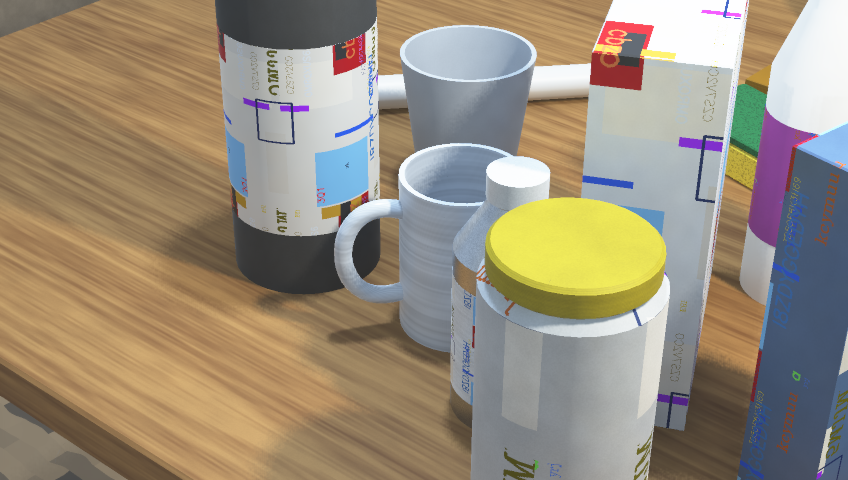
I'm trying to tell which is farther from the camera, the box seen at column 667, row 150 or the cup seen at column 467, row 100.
the cup

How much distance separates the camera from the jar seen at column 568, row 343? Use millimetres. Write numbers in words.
five hundred fifty-one millimetres

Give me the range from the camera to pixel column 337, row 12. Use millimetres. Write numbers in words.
seven hundred thirteen millimetres

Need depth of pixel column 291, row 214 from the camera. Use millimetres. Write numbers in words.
seven hundred seventy millimetres

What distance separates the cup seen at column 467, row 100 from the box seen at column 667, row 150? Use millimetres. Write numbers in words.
two hundred thirty-four millimetres

